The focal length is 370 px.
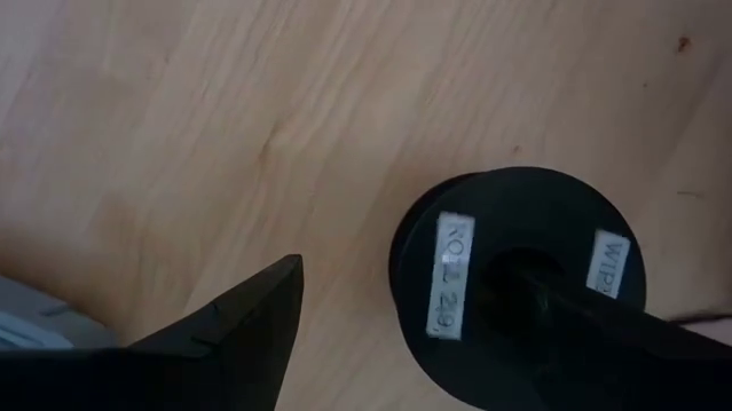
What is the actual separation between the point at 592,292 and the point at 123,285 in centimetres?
14.7

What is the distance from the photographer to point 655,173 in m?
0.131

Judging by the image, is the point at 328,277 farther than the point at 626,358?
Yes

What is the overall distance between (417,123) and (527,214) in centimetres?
5.2

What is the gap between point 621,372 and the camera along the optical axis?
61 mm

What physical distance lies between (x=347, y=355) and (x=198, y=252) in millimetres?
65

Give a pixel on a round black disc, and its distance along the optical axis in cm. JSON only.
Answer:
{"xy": [516, 284], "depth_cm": 9.3}

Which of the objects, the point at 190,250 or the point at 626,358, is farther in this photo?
the point at 190,250

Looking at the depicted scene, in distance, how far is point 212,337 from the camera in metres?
0.061

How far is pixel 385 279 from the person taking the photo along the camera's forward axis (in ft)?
0.435

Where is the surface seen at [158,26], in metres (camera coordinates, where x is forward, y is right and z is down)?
(0.130, -0.073, -0.063)

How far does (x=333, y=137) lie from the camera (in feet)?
0.429

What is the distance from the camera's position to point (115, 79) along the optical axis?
130mm

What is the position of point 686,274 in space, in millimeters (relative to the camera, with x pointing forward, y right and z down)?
(132, 116, 25)

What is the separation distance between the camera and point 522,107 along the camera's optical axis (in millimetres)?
130

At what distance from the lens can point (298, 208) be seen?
13.2 centimetres

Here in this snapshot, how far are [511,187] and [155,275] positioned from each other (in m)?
0.123

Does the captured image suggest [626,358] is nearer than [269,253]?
Yes
